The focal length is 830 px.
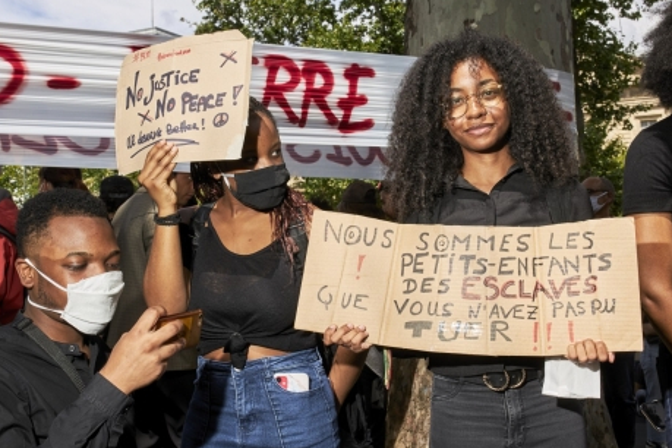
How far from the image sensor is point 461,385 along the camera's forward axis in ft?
8.26

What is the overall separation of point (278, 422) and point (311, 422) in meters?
0.11

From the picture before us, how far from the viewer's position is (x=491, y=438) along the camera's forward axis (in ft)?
8.02

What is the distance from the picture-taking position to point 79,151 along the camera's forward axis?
4.69m

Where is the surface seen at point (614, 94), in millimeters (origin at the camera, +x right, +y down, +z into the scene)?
(7016, -3269, 20952)

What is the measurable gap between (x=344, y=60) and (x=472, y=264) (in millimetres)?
2831

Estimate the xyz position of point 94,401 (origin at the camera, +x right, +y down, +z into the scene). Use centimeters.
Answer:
(-59, 44, 204)

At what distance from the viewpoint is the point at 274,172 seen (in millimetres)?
2898

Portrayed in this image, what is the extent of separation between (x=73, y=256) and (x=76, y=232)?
0.08 m

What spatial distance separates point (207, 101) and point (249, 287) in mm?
681

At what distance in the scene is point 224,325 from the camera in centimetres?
279

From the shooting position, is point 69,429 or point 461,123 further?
point 461,123

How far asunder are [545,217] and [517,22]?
2378 millimetres

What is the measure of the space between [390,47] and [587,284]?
19.4 metres

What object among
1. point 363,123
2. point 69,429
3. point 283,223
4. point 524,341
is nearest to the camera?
point 69,429

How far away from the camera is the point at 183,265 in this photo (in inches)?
117

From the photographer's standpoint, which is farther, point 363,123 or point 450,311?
point 363,123

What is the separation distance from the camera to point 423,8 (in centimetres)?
492

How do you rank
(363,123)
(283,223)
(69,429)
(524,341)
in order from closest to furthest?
(69,429), (524,341), (283,223), (363,123)

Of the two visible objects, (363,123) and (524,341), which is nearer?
(524,341)

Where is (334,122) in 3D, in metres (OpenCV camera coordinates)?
(-0.01, -0.63, 5.14)

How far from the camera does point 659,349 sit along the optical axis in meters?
2.69

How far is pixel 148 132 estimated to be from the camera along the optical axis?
9.95 feet
